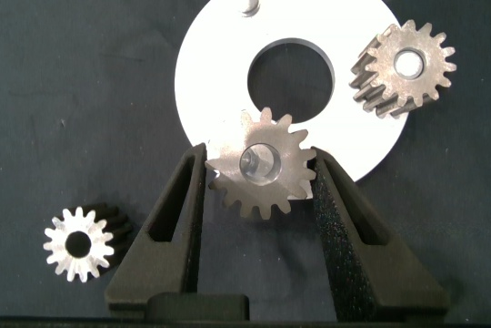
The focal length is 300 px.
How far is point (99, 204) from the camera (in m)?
0.18
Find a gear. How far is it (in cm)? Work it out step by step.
Pixel: (401, 66)
Edges: (386, 31), (418, 107)
Span in the image = sqrt((418 - 386)^2 + (107 - 31)^2) = 82 px
True span: about 4.0 cm
Distance = focal length * true span / span in the image = 300 * 4.0 / 82 = 14.6 cm
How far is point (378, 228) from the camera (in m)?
0.08
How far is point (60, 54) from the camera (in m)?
0.19
